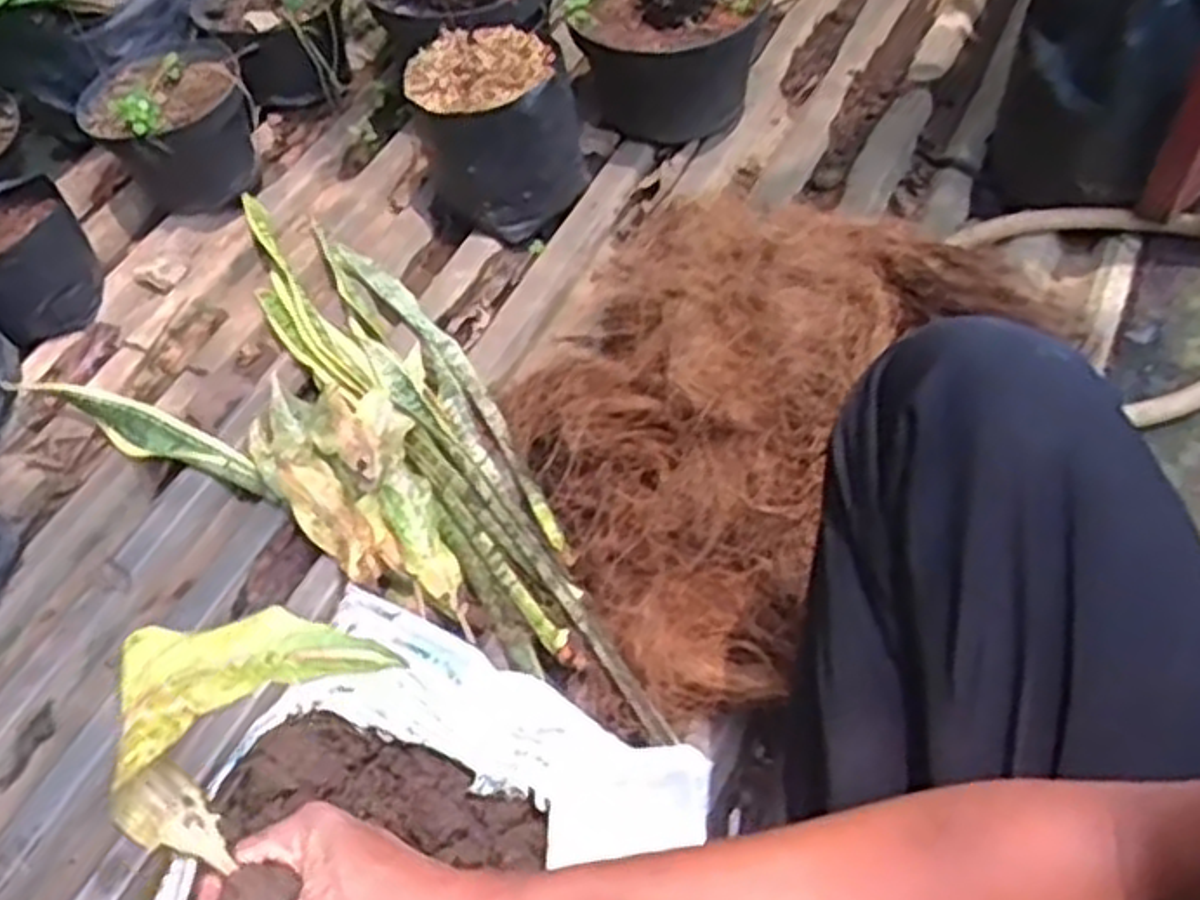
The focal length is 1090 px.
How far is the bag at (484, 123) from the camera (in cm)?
109.6
